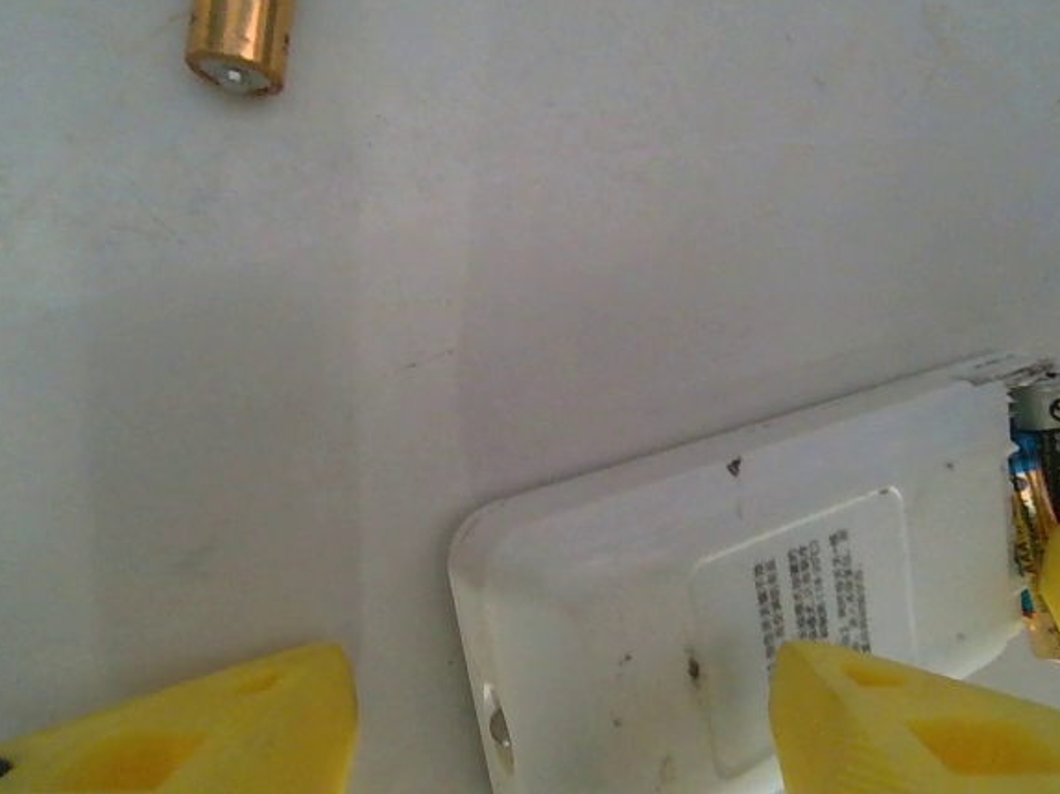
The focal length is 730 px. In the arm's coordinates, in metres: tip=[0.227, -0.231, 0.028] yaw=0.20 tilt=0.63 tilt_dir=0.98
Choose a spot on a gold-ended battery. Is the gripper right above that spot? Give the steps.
Gold-ended battery: at (242, 12)
Spot straight below the gripper: (561, 679)
Gap right in the image ≈ -0.037 m
Gap up in the image ≈ 0.078 m
Image right, in the arm's axes = (cos(yaw), sin(yaw)) = (cos(0.20), sin(0.20)) = (0.980, 0.199)
Image up, in the arm's axes = (-sin(yaw), cos(yaw)) = (-0.199, 0.980)
Move = gap right · image right + gap up · image up = -0.037 · (0.980, 0.199) + 0.078 · (-0.199, 0.980) = (-0.052, 0.069) m
Target = tip + move = (0.227, -0.231) + (-0.052, 0.069) = (0.175, -0.162) m
Length of the move = √((-0.052)² + 0.069²) = 0.086 m
Lined up (within 0.02 m)? 0.086 ≥ 0.02, so no
